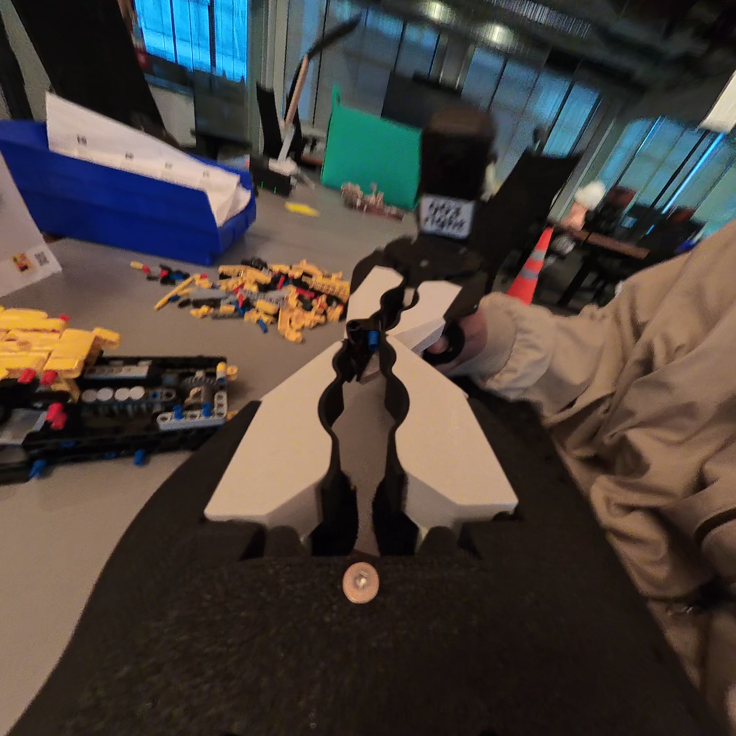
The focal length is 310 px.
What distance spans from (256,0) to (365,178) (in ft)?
20.437

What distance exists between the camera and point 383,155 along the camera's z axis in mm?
1169

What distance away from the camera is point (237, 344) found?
32.1 cm

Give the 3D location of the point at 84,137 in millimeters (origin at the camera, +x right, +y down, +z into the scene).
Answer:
(-421, -343, 459)

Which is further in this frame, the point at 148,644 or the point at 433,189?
the point at 433,189

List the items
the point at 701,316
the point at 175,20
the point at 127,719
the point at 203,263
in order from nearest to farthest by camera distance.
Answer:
the point at 127,719
the point at 701,316
the point at 203,263
the point at 175,20

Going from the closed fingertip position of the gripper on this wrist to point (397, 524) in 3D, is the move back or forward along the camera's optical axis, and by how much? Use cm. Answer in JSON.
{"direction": "forward", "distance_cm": 5.9}

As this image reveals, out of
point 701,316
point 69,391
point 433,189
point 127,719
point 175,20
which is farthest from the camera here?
point 175,20

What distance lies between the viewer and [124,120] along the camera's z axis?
1072 mm

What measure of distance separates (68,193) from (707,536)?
69.9cm

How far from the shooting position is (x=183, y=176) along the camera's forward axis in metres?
0.497

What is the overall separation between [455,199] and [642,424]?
0.268m

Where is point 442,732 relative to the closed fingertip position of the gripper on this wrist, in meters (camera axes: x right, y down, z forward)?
(0.009, 0.058, -0.116)

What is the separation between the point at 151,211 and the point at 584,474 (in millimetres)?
610

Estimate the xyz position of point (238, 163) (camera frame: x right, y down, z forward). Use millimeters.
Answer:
(-498, -789, 1190)

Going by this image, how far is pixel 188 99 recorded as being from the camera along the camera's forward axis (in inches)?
161.68

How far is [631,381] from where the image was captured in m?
0.305

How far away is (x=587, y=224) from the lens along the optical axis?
304.1cm

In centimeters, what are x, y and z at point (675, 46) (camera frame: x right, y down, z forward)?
(368.8, -386.2, 370.6)

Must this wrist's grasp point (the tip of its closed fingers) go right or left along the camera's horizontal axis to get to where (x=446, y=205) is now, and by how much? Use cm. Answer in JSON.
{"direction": "right", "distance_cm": 5.7}

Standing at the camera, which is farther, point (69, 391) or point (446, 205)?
point (446, 205)

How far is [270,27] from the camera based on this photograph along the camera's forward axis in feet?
16.231

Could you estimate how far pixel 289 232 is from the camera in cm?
66.3

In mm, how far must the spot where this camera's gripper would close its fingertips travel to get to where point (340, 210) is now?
959

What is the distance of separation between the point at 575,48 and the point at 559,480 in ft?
21.044

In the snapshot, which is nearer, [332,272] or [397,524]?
[397,524]

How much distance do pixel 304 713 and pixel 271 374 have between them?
0.278 metres
